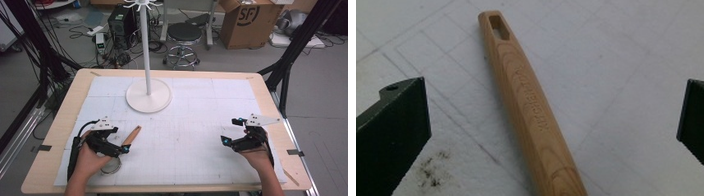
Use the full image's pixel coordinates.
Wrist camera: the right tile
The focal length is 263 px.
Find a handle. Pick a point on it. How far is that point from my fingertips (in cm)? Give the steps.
Where the fingertips would meet: at (550, 92), depth ~ 11.4 cm
Handle: at (531, 111), depth ~ 13.0 cm
Forward = object depth - fingertip depth = 13.0 - 11.4 = 1.6 cm
Right of the fingertips ~ -0.8 cm
Down from the fingertips ~ 1.1 cm
Straight-line distance = sqrt(forward**2 + right**2 + down**2) = sqrt(1.6**2 + (-0.8)**2 + 1.1**2) = 2.1 cm
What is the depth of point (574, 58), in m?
0.173
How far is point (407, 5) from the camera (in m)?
0.175
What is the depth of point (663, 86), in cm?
17.2
